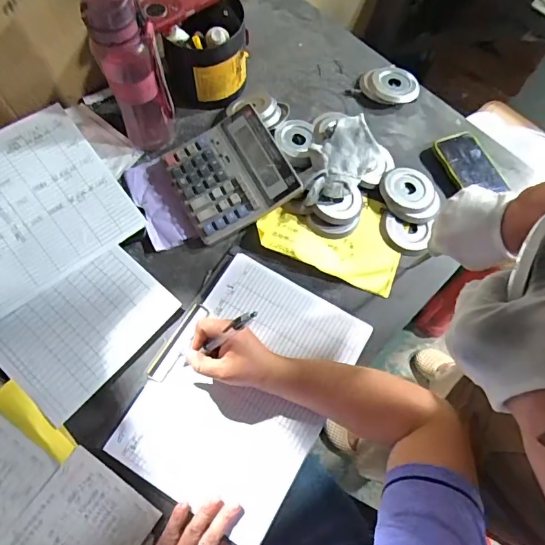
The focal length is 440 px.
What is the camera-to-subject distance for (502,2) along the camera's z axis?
1.064 m

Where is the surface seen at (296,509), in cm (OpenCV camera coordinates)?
(3.6, 35.5, 65.4)

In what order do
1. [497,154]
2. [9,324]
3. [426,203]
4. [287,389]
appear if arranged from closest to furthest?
1. [287,389]
2. [9,324]
3. [426,203]
4. [497,154]

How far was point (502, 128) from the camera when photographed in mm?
1046

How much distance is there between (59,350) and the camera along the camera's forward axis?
57.2cm

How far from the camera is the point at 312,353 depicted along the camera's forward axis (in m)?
0.575

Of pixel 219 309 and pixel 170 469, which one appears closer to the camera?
pixel 170 469

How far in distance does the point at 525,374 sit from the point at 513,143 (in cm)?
95.4

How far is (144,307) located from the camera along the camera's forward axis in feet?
1.955

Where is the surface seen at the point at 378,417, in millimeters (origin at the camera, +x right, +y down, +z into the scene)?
(118, 162, 487)

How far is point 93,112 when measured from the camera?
0.712 metres

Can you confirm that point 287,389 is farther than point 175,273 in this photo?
No

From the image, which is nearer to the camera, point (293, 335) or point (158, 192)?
point (293, 335)

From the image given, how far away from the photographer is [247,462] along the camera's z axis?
52.7cm

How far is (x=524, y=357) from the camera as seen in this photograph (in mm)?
290

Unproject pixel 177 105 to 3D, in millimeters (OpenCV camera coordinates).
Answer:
(-161, -283, 740)

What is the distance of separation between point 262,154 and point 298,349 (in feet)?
0.934

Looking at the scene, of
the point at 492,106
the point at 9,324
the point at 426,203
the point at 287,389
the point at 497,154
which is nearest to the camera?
the point at 287,389

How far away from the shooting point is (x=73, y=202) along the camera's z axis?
0.613 meters

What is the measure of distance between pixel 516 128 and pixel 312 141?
0.653 m

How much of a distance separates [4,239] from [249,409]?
1.316 feet

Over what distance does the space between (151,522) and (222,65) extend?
625 millimetres

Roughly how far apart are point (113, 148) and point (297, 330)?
1.346ft
